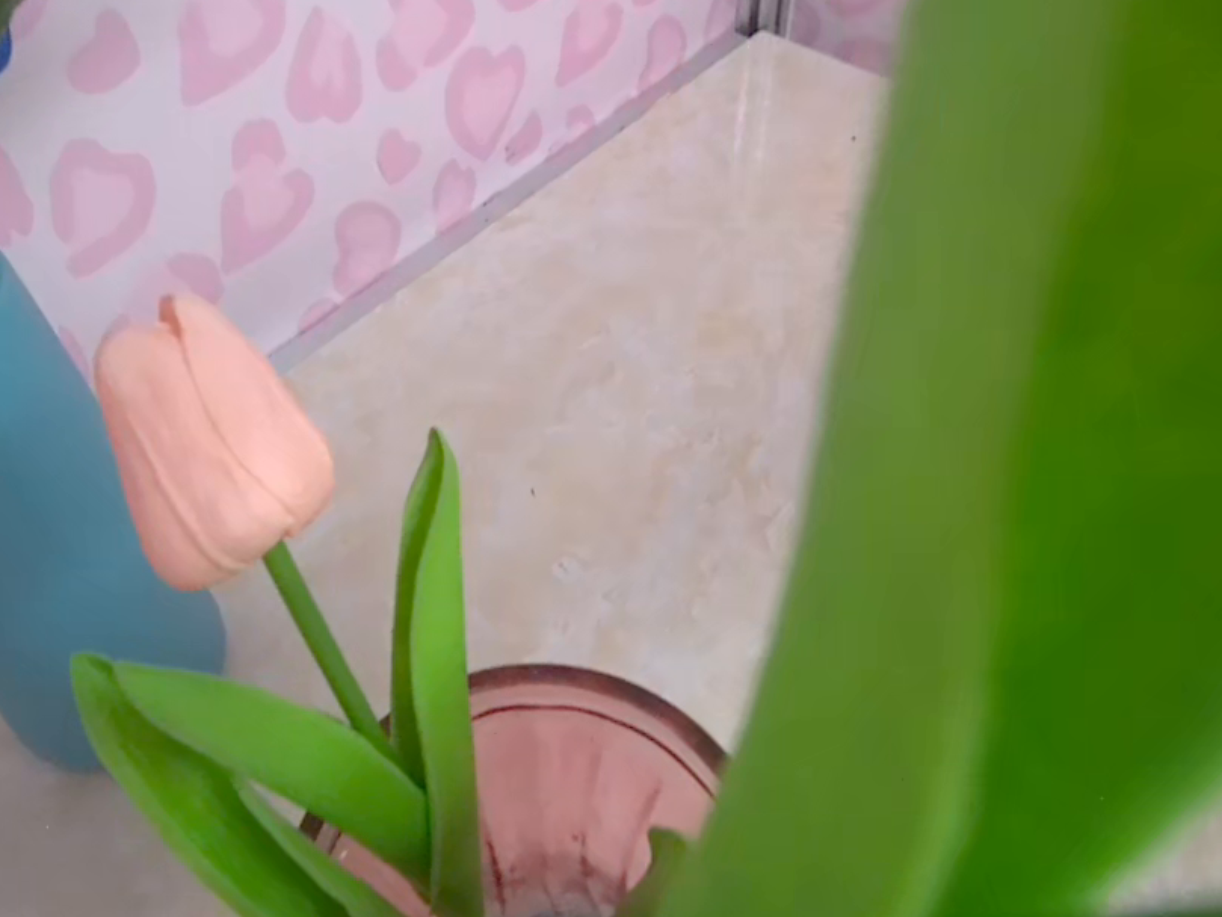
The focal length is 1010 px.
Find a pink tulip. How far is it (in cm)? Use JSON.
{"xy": [215, 441], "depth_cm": 16.2}
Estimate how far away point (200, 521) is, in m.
0.16
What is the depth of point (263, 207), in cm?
58.5
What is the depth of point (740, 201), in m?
0.67
